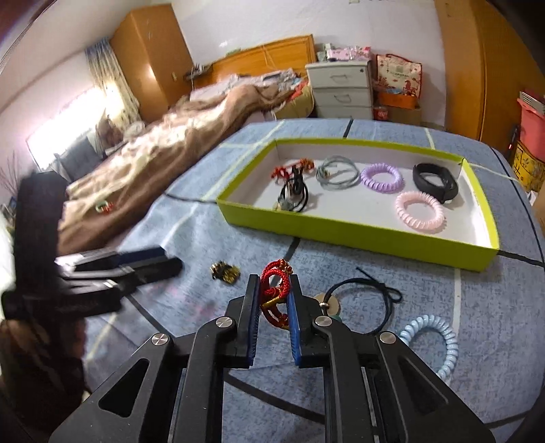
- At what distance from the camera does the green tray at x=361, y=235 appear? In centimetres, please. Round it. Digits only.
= 15
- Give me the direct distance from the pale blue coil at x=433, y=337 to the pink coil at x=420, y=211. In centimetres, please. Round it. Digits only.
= 13
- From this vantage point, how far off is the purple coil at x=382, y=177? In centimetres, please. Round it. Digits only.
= 22
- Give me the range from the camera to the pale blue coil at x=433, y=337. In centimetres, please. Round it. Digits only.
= 10
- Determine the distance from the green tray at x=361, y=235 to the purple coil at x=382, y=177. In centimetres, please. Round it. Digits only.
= 12
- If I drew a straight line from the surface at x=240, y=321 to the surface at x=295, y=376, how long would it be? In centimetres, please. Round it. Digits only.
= 8
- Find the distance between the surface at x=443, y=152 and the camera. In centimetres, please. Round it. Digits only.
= 18
